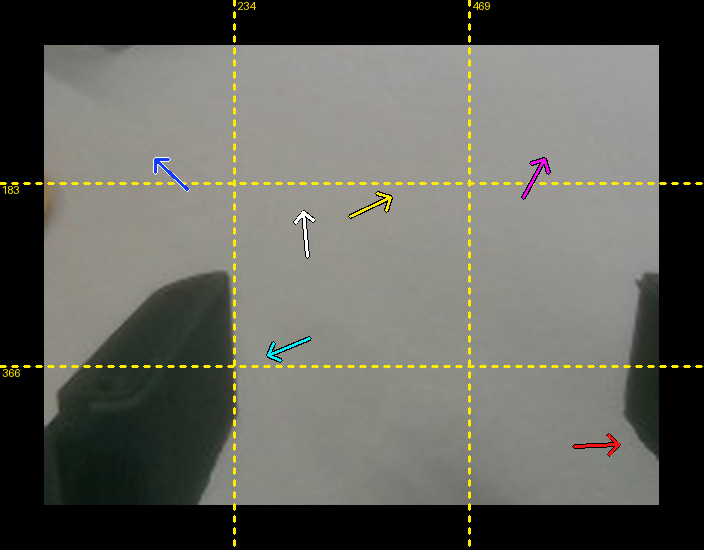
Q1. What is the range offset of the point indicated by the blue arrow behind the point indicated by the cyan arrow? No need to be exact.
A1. Roughly 5 centimetres.

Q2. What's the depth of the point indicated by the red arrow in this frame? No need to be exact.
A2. Roughly 15 centimetres.

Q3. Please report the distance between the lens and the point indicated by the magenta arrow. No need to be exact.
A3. Roughly 21 centimetres.

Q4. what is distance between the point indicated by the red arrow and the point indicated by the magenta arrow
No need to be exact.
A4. Roughly 10 centimetres.

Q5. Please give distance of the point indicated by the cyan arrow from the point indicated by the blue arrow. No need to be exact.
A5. Roughly 9 centimetres.

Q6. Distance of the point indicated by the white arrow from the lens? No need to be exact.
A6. Roughly 19 centimetres.

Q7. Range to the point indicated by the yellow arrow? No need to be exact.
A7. Roughly 20 centimetres.

